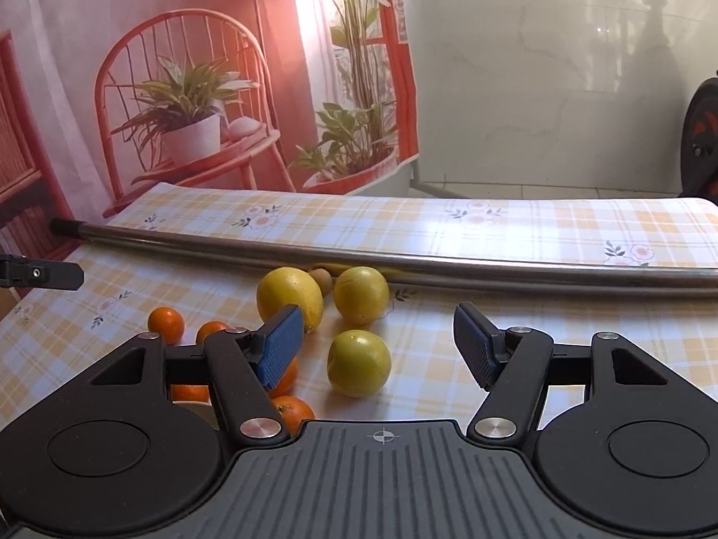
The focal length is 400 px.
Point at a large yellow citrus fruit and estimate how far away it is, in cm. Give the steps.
Pixel: (360, 291)
Edge pixels: (335, 307), (387, 283)
Apparent span = sqrt((387 - 335)**2 + (307 - 283)**2) = 57 px
Real span ~ 4.6 cm
Distance from the camera = focal length * real span / apparent span = 400 * 4.6 / 57 = 32.3 cm
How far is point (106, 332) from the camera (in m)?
0.343
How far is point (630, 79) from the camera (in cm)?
110.6
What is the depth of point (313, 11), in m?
0.889
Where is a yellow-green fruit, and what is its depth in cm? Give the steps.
Pixel: (360, 358)
Edge pixels: (327, 363), (391, 363)
Apparent span = 391 - 327 = 64 px
Real span ~ 4.3 cm
Distance from the camera = focal length * real span / apparent span = 400 * 4.3 / 64 = 26.9 cm
